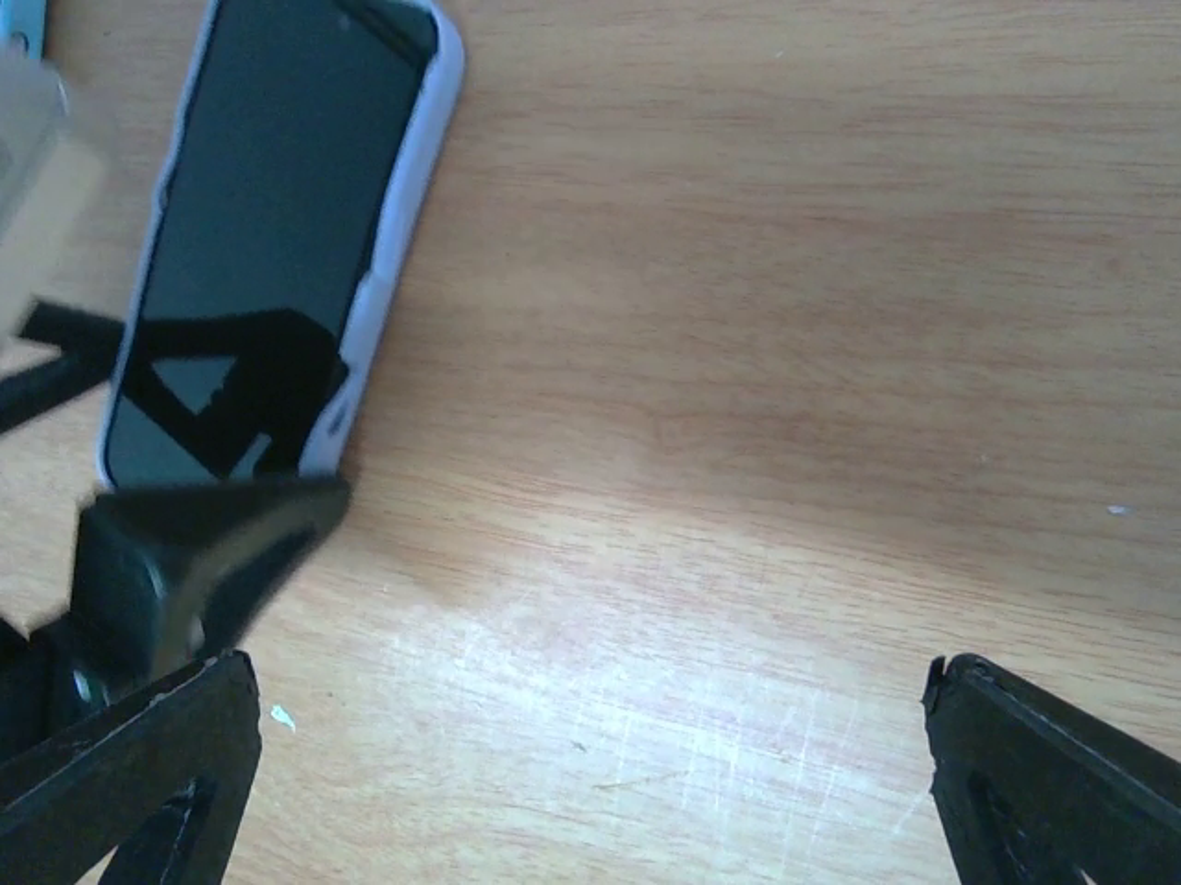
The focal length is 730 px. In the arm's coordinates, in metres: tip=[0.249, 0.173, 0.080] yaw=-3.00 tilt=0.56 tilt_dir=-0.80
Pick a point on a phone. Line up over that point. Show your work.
Phone: at (318, 102)
Where the gripper would land: (701, 586)
Gap right in the image ≈ -0.093 m
Gap up in the image ≈ 0.117 m
Image right, in the arm's axes = (cos(yaw), sin(yaw)) = (cos(-3.00), sin(-3.00)) = (-0.990, -0.141)
Image up, in the arm's axes = (-sin(yaw), cos(yaw)) = (0.141, -0.990)
Move = gap right × image right + gap up × image up = -0.093 × (-0.990, -0.141) + 0.117 × (0.141, -0.990) = (0.109, -0.103) m
Target = tip + move = (0.249, 0.173) + (0.109, -0.103) = (0.358, 0.070) m
Distance to move = √(0.109² + (-0.103)²) = 0.150 m
Already lined up (within 0.02 m)? 0.150 ≥ 0.02, so no
